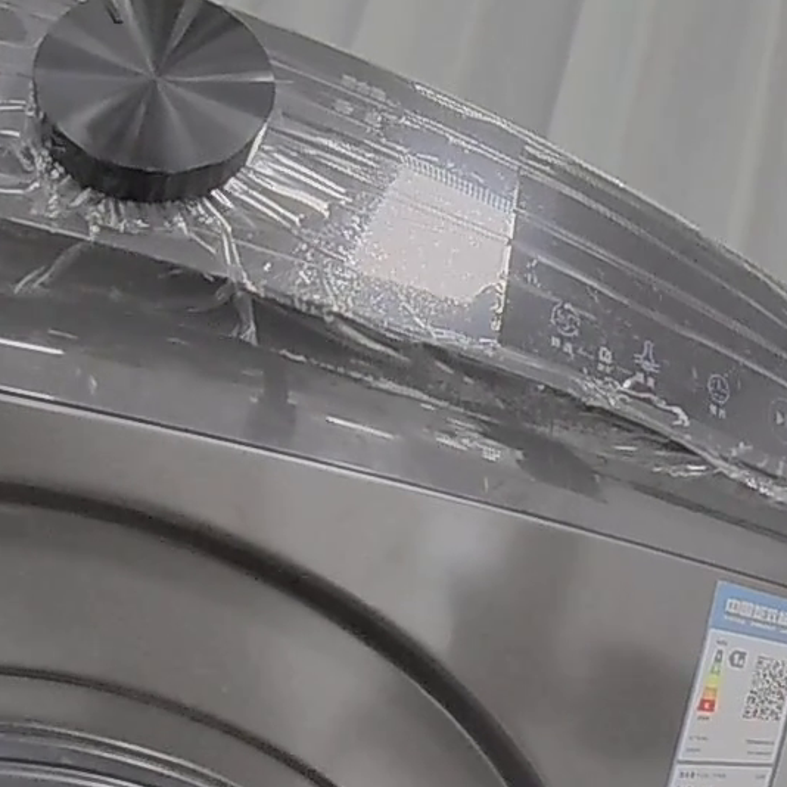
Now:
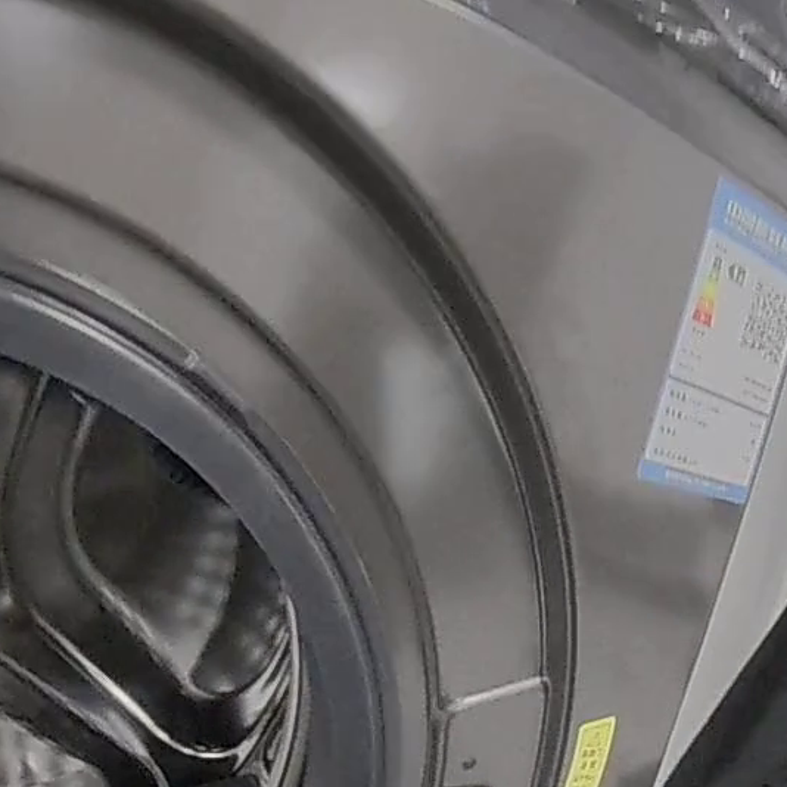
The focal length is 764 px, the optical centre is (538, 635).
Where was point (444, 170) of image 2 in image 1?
[470, 643]
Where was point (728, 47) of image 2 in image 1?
[720, 473]
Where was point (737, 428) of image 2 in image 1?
[744, 783]
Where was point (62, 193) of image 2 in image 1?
[152, 698]
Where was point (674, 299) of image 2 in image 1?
[679, 697]
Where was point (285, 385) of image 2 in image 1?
out of view
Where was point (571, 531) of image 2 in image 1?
out of view
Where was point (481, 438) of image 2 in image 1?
out of view
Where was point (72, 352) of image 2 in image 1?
out of view
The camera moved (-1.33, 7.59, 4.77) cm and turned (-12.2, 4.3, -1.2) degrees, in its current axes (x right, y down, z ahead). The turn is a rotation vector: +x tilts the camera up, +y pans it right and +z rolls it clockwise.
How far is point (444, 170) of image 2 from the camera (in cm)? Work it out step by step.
In image 1: (470, 643)
Lens distortion: too large to triangulate
Depth by eye: about 18.3 cm
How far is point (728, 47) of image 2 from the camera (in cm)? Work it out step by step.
In image 1: (720, 473)
Lens distortion: too large to triangulate
Depth by eye: about 20.5 cm
